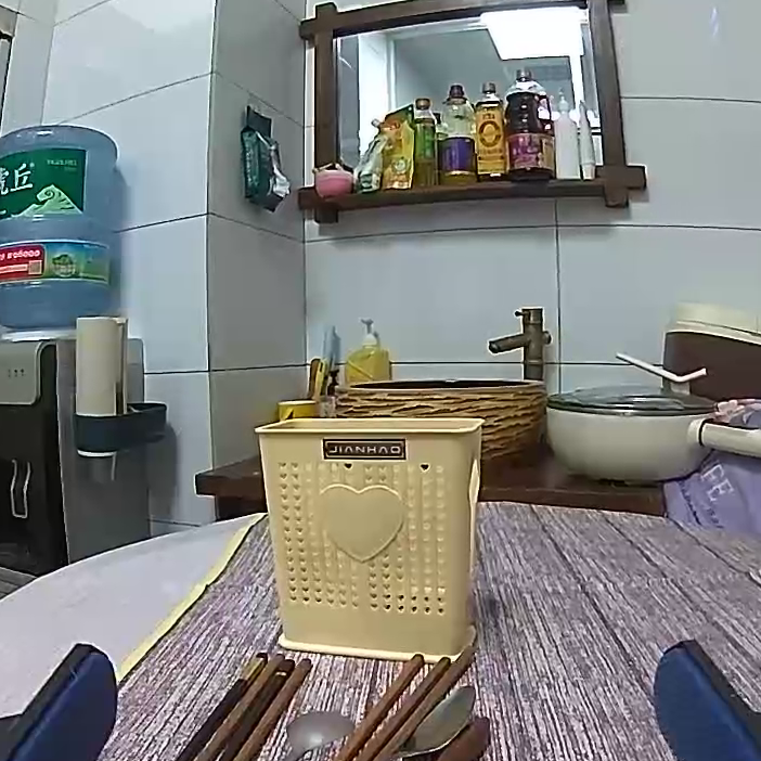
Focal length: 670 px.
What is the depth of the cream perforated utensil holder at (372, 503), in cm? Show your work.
Actual size ≈ 13.5 cm
Opposite edges: (271, 538), (474, 538)
Size in pixels = 474 − 271 = 203 px
Distance from the camera = focal length × actual size / size in pixels = 670 × 13.5 / 203 = 44.6 cm
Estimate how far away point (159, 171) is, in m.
1.196
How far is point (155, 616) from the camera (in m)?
0.507
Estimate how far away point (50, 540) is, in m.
1.064
